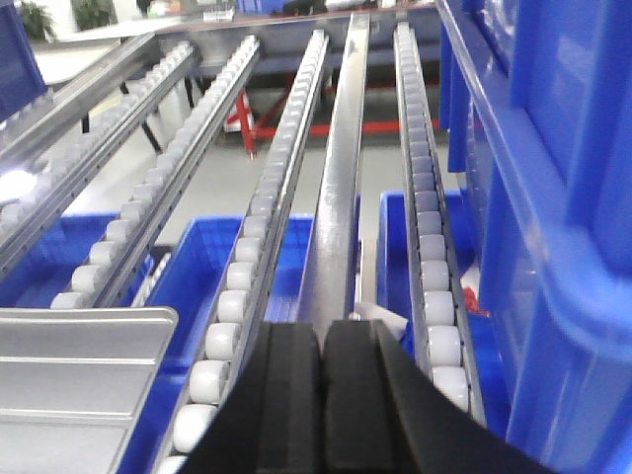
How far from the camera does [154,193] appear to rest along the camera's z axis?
0.59m

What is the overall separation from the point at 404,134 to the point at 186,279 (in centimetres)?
61.8

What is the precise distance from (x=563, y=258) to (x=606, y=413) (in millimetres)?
76

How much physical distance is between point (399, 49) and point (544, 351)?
81.6cm

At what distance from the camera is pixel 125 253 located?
1.678 feet

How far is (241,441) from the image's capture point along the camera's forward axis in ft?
0.25

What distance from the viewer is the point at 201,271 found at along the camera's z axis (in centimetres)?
111.1

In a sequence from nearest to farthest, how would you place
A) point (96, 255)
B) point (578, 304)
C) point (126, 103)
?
point (578, 304) < point (96, 255) < point (126, 103)

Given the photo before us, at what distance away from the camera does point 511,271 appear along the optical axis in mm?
313

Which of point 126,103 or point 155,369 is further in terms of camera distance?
point 126,103

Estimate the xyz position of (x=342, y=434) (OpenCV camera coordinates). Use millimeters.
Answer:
(4, 35, 81)

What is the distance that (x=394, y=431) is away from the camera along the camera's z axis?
0.265 ft

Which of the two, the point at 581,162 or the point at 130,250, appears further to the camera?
the point at 130,250

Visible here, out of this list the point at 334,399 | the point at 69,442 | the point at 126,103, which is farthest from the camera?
the point at 126,103

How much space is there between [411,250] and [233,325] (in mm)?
182

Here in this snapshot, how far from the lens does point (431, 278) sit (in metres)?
0.42

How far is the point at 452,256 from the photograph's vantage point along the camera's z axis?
1.475ft

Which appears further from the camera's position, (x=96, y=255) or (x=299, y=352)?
(x=96, y=255)

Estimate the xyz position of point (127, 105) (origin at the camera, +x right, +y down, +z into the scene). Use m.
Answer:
(-0.323, -0.199, 0.838)

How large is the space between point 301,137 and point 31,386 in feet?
1.50

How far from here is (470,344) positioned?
0.36 meters

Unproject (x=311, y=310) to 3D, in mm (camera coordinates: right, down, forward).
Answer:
(-4, 66, 362)

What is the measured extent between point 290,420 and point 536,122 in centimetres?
21.8
